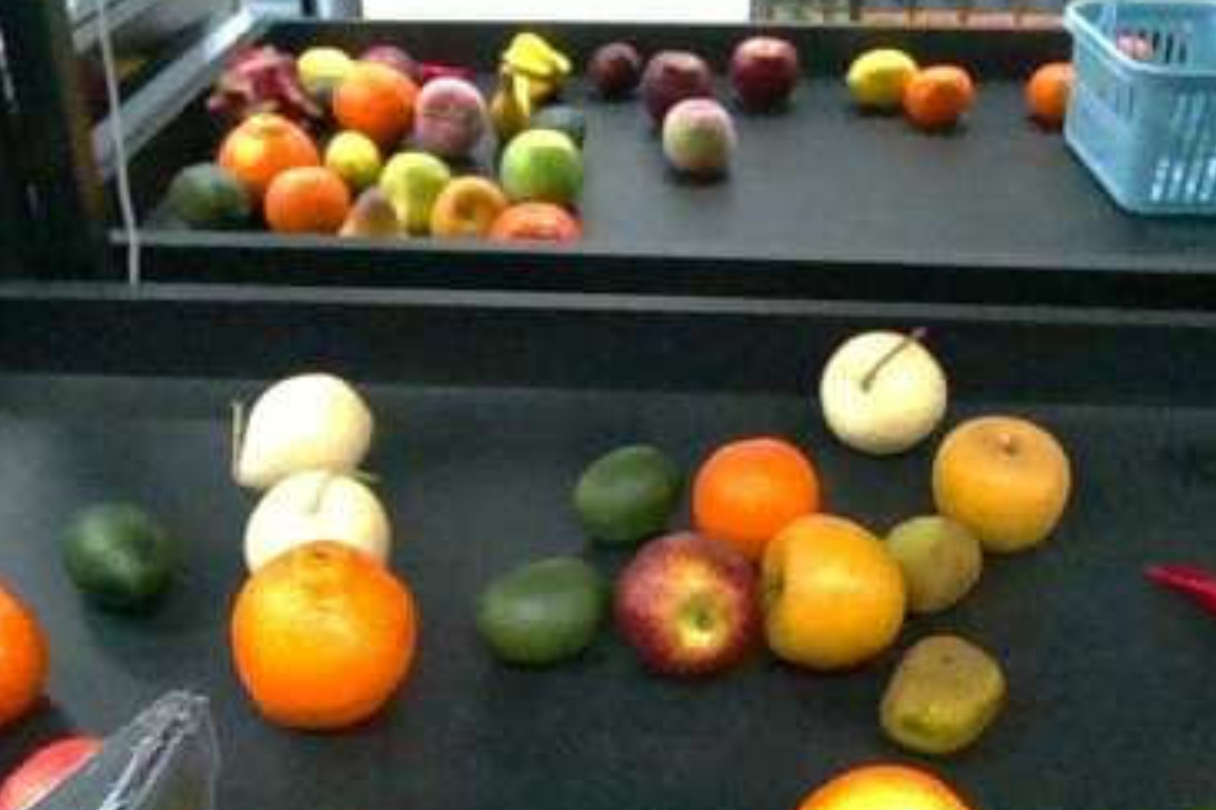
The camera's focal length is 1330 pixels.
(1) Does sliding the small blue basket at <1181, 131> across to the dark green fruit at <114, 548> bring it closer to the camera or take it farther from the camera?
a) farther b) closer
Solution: b
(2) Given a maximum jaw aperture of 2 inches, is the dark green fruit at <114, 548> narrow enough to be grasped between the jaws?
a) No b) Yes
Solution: a
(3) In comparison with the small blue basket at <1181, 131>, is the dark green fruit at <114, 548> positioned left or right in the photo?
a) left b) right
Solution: a
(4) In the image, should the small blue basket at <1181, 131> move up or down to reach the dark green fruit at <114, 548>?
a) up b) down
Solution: b
